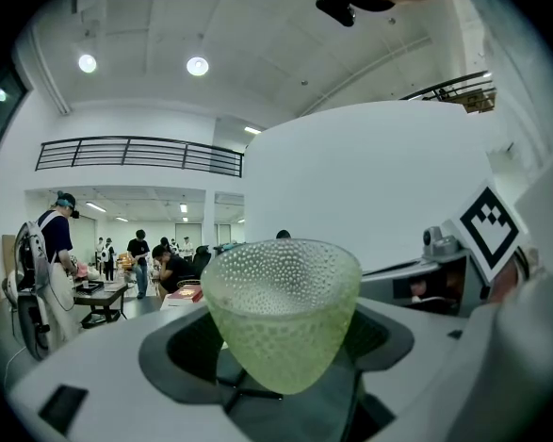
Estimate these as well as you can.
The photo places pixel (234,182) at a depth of 3.6 m.
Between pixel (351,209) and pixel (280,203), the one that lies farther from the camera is pixel (280,203).
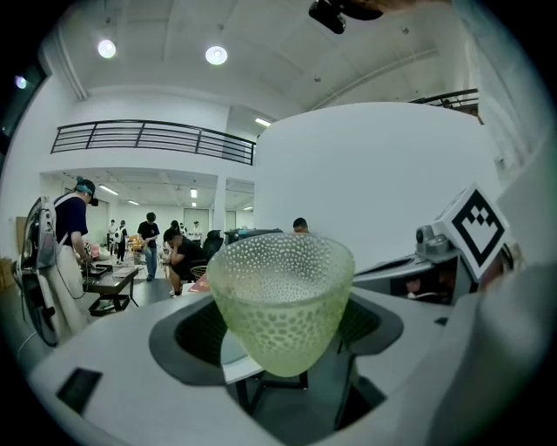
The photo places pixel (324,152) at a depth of 1.6 m.
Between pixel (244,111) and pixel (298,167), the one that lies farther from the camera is pixel (244,111).
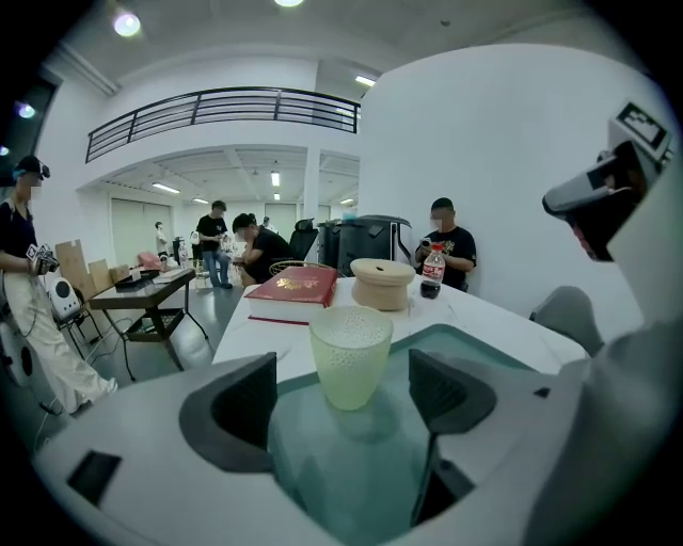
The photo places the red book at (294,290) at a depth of 0.3 m.
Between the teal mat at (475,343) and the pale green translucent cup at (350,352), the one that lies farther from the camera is the teal mat.
